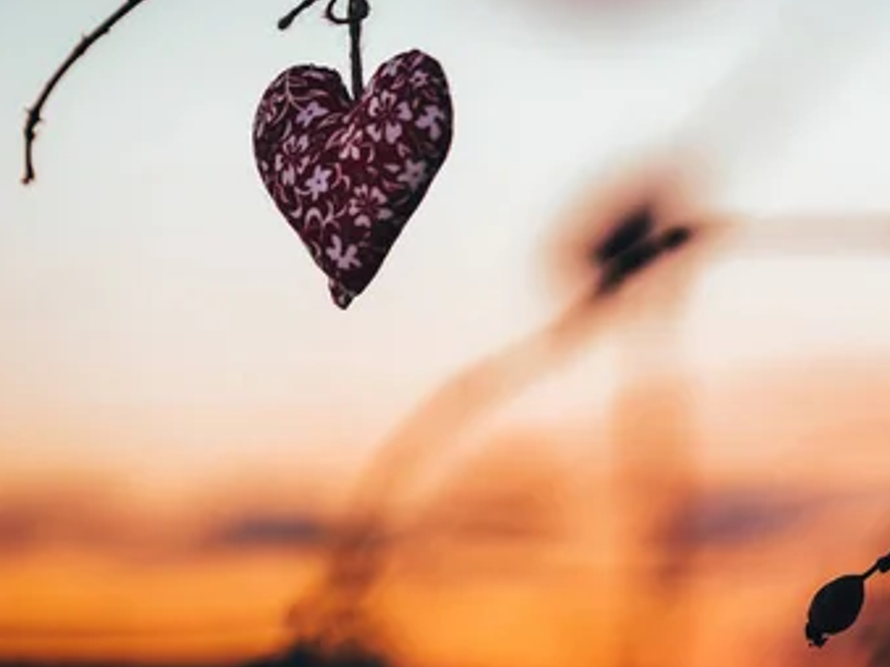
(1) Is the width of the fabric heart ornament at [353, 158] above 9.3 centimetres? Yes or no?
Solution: no
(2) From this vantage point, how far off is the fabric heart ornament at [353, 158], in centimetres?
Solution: 73 centimetres
